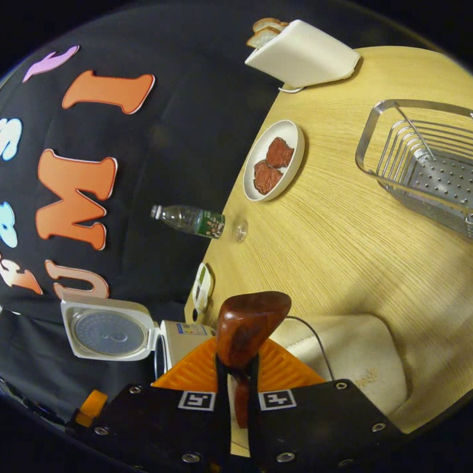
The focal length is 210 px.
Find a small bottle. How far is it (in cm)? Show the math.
Location: (188, 219)
Edges: (151, 211), (223, 227)
Size in the image = √((223 - 151)² + (227 - 211)²) = 74 px
True size ≈ 15.7 cm
Distance = focal length × true size / size in the image = 210 × 15.7 / 74 = 44.6 cm
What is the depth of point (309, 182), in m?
0.31
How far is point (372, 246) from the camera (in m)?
0.19
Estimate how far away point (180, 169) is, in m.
0.59
